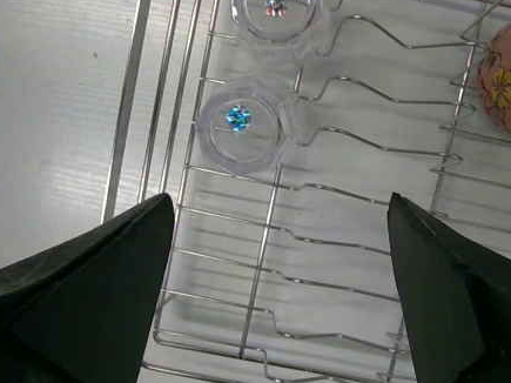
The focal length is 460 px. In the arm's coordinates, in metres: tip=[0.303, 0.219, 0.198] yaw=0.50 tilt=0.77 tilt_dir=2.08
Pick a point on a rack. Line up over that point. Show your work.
Rack: pixel (278, 287)
Where the gripper would land: (292, 148)
Offset right in the image ≈ -0.010 m
Offset up in the image ≈ -0.106 m
Image right, in the arm's axes = (cos(yaw), sin(yaw)) = (cos(0.50), sin(0.50)) = (0.878, 0.479)
Image up, in the arm's axes = (-sin(yaw), cos(yaw)) = (-0.479, 0.878)
Move = offset right · image right + offset up · image up = -0.010 · (0.878, 0.479) + (-0.106) · (-0.479, 0.878) = (0.042, -0.098) m
Target = tip + move = (0.303, 0.219) + (0.042, -0.098) = (0.345, 0.121) m
Length of the move = √(0.042² + (-0.098)²) = 0.107 m
Already lined up (within 0.02 m)? 0.107 ≥ 0.02, so no
